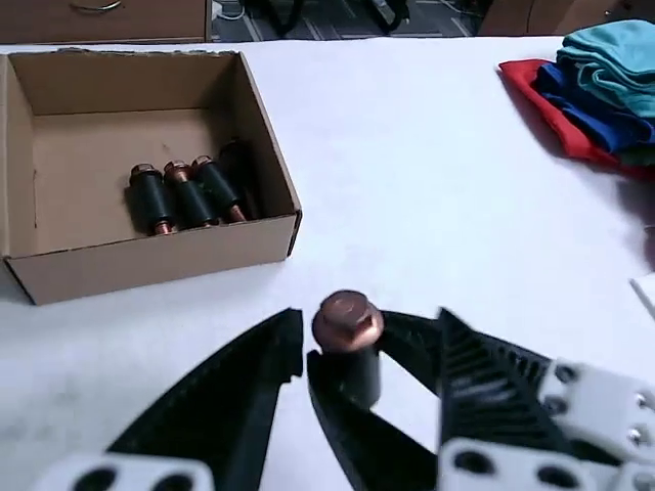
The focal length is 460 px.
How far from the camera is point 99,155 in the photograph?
0.32 meters

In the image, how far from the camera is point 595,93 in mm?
436

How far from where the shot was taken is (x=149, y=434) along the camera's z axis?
0.08 metres

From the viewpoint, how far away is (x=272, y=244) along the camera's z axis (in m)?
0.29

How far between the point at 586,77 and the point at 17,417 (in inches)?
20.48

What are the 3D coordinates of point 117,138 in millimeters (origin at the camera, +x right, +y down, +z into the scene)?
(-151, -77, 334)

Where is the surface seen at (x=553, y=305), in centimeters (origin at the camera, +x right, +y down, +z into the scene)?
(16.6, 4.4, 34.0)

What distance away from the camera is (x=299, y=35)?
176.9cm

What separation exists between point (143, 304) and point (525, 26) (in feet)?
6.63

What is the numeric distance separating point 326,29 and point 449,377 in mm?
1939

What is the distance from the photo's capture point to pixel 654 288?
36.9cm

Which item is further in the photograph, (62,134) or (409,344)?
(62,134)

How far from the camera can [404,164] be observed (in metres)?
0.39

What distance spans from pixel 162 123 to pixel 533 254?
0.30 metres

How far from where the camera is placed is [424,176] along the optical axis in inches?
15.23

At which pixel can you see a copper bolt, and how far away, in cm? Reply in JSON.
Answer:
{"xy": [348, 320], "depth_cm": 13.0}

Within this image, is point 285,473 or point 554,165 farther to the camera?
point 554,165

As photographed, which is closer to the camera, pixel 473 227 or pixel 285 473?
pixel 285 473
